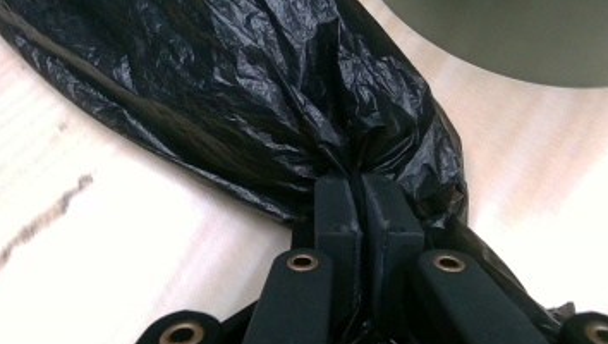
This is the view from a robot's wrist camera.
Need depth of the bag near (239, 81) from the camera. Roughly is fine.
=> About 10 centimeters.
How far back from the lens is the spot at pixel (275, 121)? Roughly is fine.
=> Estimated at 9 centimeters.
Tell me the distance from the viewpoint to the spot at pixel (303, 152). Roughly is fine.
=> That's 10 centimeters.
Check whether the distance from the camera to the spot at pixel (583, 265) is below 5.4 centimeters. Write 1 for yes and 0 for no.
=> 0
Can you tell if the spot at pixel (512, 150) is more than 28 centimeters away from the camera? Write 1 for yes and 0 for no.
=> 0
